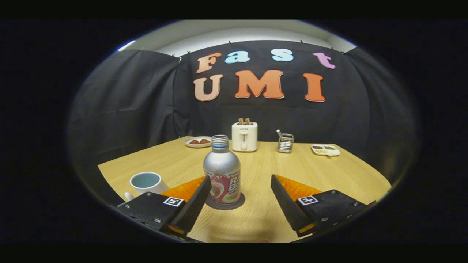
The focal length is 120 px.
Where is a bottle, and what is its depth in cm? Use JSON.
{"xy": [221, 163], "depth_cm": 19.3}
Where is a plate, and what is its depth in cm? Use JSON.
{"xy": [203, 145], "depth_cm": 70.5}
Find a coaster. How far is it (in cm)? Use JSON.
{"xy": [212, 204], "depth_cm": 22.6}
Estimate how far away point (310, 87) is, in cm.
69.7
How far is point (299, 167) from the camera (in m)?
0.41
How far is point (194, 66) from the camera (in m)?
1.02
